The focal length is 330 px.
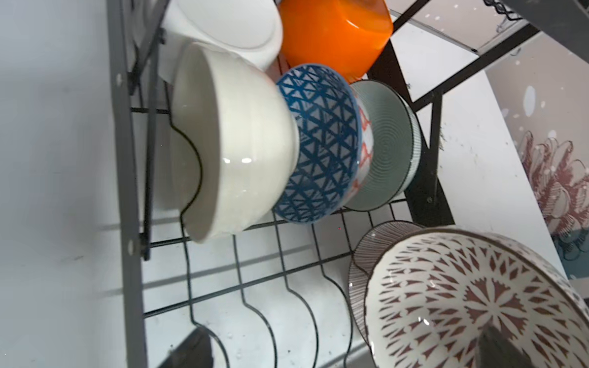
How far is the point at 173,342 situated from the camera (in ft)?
0.793

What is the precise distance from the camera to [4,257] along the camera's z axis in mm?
215

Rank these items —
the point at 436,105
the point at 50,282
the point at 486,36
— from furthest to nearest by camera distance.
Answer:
the point at 486,36
the point at 436,105
the point at 50,282

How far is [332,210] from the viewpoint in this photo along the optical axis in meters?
0.237

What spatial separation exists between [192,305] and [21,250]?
0.100 metres

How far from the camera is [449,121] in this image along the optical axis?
21.07 inches

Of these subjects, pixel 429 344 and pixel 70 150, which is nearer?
pixel 429 344

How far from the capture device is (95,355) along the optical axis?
221 millimetres

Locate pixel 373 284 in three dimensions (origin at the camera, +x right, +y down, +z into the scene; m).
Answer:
(0.046, 0.053, 0.190)

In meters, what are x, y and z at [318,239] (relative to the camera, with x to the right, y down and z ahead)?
(0.025, 0.048, 0.320)

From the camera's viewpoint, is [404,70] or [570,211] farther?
[570,211]

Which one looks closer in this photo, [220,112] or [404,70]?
[220,112]

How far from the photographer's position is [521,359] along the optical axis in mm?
74

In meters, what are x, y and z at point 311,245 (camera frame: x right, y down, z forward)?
(0.018, 0.052, 0.315)

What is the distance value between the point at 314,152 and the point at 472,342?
0.599 feet

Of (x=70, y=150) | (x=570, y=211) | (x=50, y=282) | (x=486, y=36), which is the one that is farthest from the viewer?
(x=486, y=36)

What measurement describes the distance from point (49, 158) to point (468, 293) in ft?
0.891

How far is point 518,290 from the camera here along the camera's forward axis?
0.164 metres

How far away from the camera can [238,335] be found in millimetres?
261

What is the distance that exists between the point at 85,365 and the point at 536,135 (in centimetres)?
82.6

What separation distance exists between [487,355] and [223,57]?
17.2 cm

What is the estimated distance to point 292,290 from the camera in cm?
28.9

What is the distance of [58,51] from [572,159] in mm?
830
